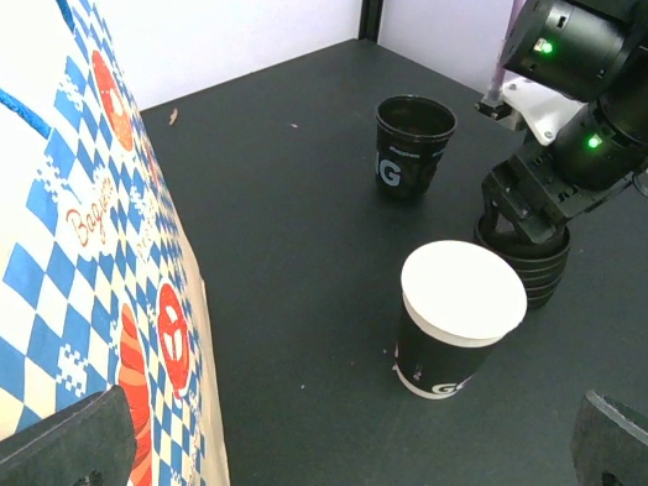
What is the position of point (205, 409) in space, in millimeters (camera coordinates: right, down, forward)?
(-67, 95, 276)

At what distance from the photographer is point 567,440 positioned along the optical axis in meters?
0.370

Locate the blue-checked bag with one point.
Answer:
(78, 276)

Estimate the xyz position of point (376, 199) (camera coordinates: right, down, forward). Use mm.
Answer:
(62, -51, 570)

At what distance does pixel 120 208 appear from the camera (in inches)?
7.33

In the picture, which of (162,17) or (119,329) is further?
(162,17)

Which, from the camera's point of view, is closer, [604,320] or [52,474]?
[52,474]

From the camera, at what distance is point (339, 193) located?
1.881 feet

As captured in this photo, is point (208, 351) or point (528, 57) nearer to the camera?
point (528, 57)

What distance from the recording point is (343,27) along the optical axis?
0.897 metres

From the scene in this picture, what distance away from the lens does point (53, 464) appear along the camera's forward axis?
0.073 metres

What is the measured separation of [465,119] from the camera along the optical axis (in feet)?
2.353

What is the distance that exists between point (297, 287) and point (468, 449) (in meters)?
0.208

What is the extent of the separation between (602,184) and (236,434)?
1.073ft

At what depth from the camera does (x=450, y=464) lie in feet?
1.161

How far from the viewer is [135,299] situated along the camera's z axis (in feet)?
0.590

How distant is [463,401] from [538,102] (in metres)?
0.247

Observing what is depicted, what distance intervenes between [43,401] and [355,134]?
60.1 centimetres
